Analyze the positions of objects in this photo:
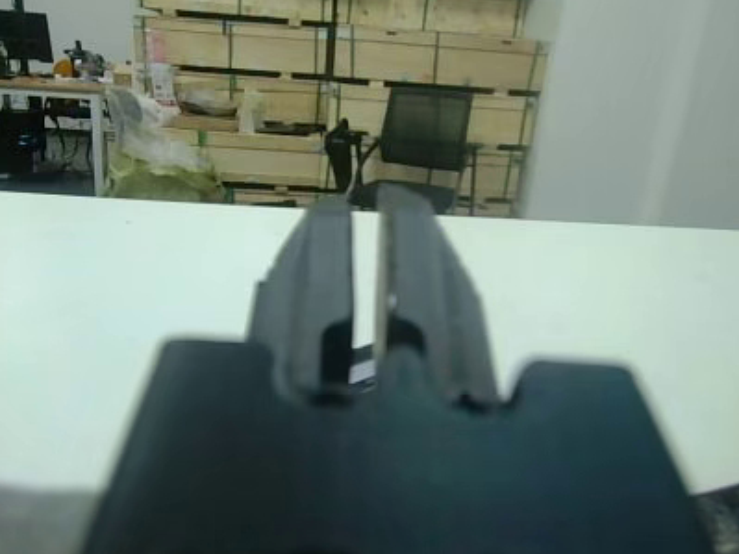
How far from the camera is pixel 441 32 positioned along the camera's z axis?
2871 millimetres

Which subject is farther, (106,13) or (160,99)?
(106,13)

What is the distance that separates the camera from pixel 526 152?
282.3cm

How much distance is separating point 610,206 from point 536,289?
248.5 cm

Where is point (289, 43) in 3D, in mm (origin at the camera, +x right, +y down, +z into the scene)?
(-424, -1242, 2842)

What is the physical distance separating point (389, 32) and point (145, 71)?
52.13 inches

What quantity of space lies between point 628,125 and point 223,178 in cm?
201.6

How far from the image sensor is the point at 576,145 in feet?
8.721

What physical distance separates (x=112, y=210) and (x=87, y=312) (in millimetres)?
294

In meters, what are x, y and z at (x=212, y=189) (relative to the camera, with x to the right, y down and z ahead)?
(-0.731, -0.405, 2.510)

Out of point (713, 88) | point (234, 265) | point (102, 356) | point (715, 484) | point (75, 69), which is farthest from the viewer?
point (75, 69)

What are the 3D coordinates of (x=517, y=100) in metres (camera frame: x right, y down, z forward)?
(0.756, -0.899, 2.750)

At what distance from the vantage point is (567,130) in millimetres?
2645

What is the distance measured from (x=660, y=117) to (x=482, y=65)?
0.882 m

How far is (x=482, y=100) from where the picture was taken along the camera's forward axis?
2765mm

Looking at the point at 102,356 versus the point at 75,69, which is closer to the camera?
the point at 102,356

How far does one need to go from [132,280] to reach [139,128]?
230.7cm

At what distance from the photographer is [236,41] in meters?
2.863

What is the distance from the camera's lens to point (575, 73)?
2557mm

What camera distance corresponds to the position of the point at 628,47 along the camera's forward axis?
2479mm

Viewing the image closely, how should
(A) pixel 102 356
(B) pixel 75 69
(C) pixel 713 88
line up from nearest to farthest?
(A) pixel 102 356 < (C) pixel 713 88 < (B) pixel 75 69

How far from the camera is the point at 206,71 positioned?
2879 millimetres

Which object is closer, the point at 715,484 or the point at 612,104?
the point at 715,484
